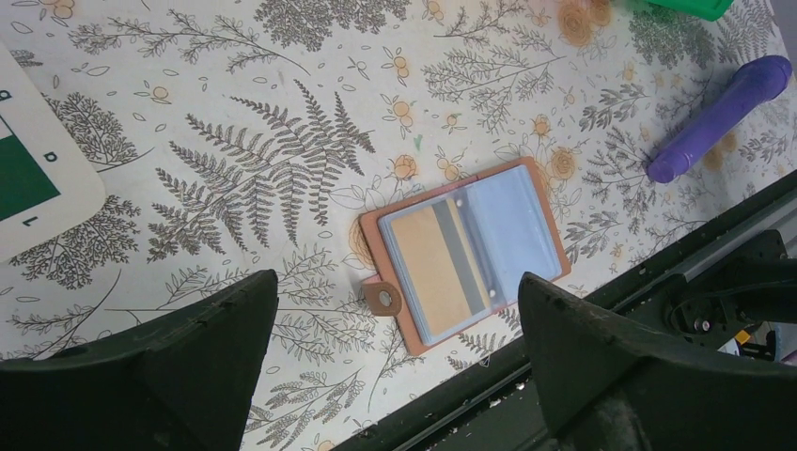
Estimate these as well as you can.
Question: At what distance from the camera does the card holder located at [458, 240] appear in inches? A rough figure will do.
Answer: 12

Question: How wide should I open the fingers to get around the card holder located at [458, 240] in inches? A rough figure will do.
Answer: 4

